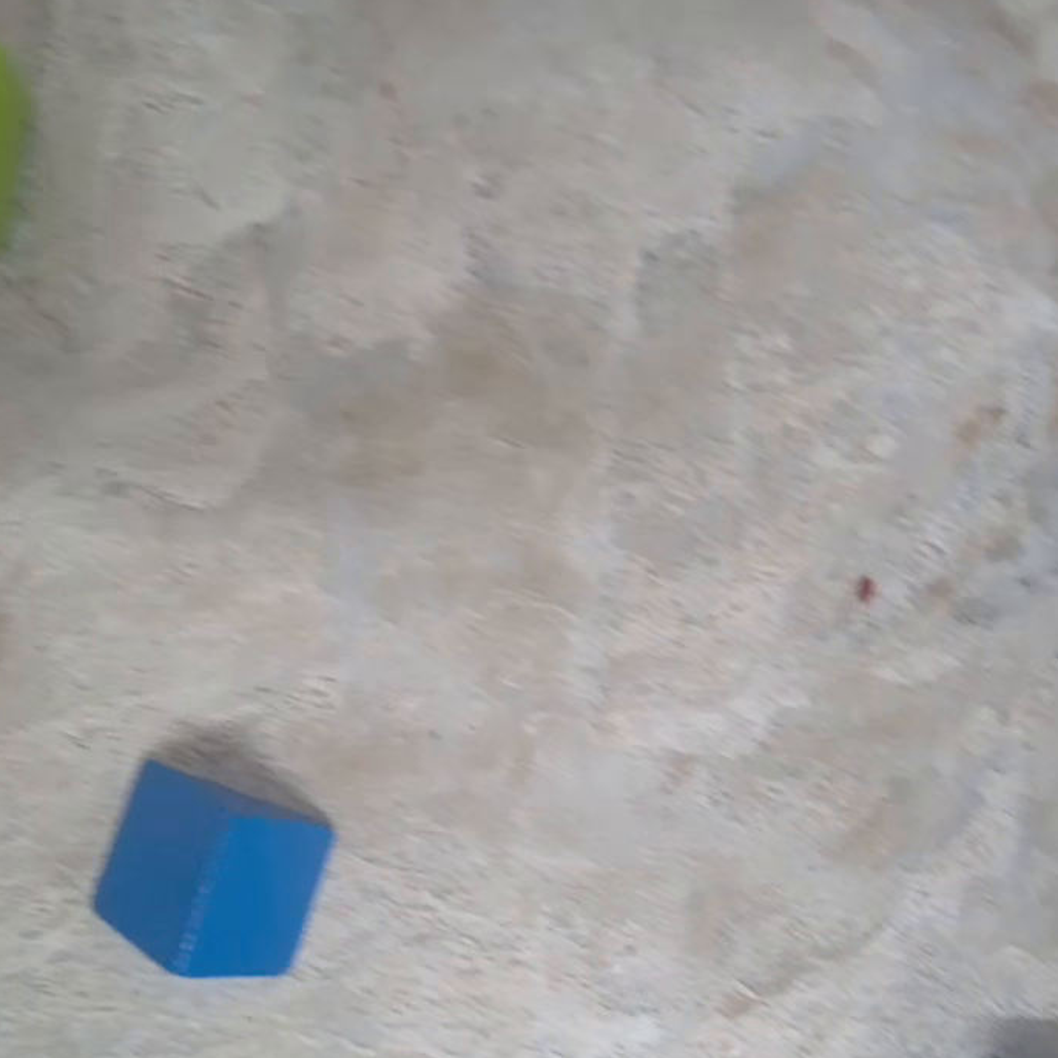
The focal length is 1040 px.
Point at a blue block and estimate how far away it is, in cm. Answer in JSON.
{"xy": [213, 869], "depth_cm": 18.1}
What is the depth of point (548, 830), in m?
0.208
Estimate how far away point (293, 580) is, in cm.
19.6
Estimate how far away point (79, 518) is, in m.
0.190
